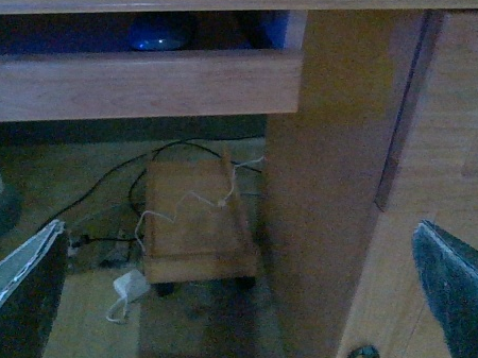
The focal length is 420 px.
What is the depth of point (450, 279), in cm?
8.7
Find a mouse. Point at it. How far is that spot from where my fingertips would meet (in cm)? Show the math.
Where the fingertips would meet: pixel (235, 237), depth ≈ 10.0 cm
Mouse: pixel (157, 39), depth ≈ 31.9 cm
Forward = object depth − fingertip depth = 31.9 − 10.0 = 21.9 cm
Right of the fingertips ≈ -4.1 cm
Down from the fingertips ≈ -10.0 cm
Total distance = √(forward² + right² + down²) = √(21.9² + (-4.1)² + (-10.0)²) = 24.4 cm
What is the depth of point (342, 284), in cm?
54.9
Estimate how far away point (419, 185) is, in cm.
41.0
